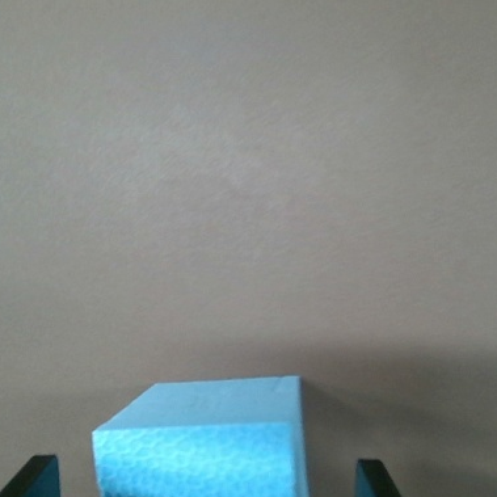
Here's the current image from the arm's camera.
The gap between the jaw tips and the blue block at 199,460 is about 2.9 cm.
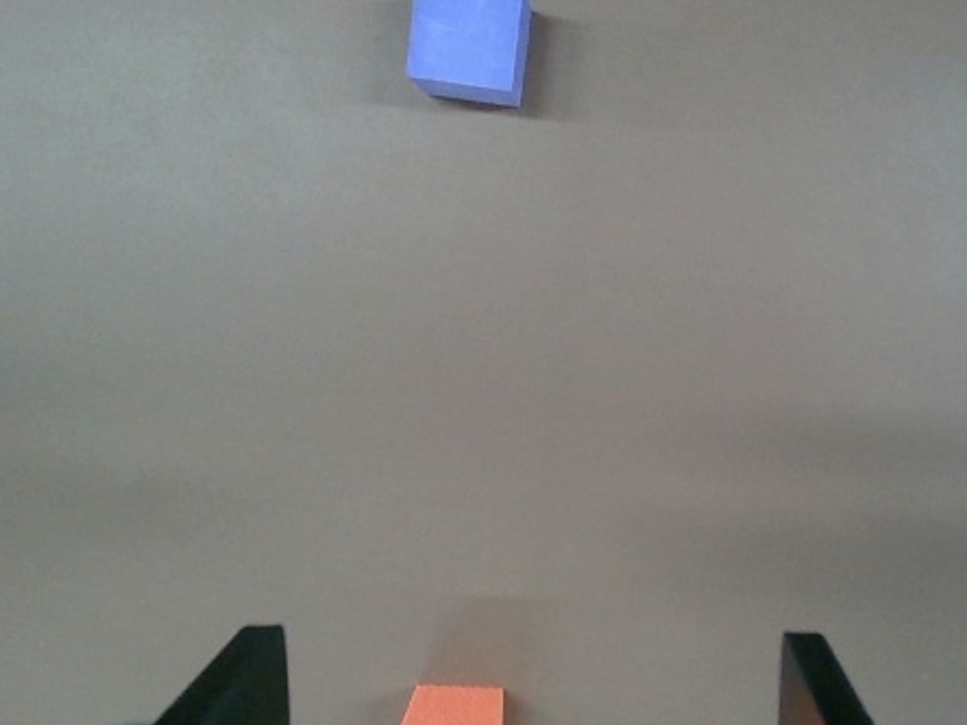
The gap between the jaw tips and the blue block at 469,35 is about 38.4 cm.
